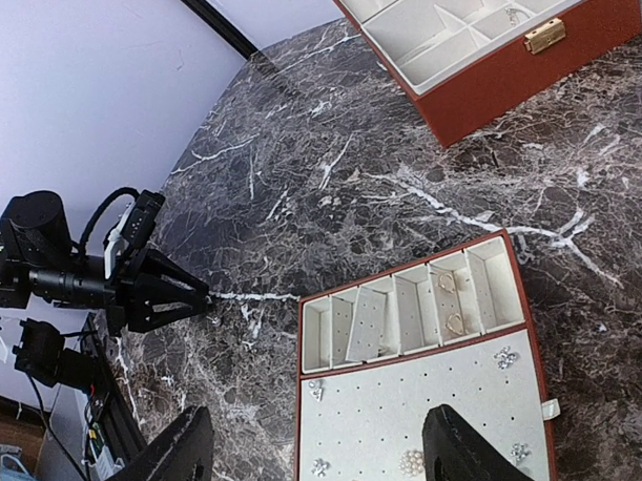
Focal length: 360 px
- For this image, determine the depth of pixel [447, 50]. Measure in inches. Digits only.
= 11.4
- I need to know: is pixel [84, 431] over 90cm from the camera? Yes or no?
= no
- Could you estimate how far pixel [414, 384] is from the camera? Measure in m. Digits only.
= 0.183
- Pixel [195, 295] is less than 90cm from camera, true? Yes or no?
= yes
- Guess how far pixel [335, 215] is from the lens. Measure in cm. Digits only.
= 32.3
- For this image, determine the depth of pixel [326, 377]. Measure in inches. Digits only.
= 8.7
